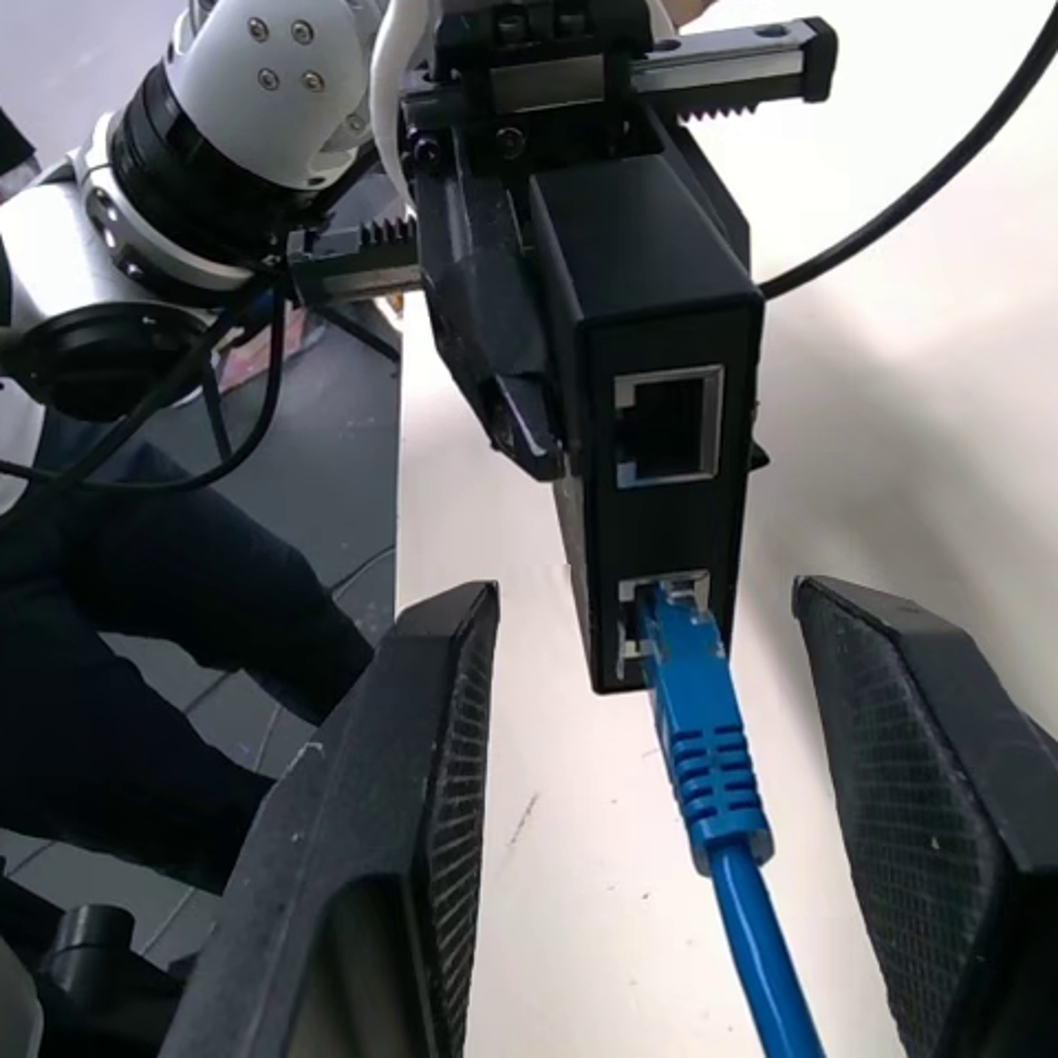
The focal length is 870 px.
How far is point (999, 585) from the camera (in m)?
0.218
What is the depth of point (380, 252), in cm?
15.8
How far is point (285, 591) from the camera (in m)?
0.898
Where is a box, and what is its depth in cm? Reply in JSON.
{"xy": [646, 406], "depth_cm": 10.0}
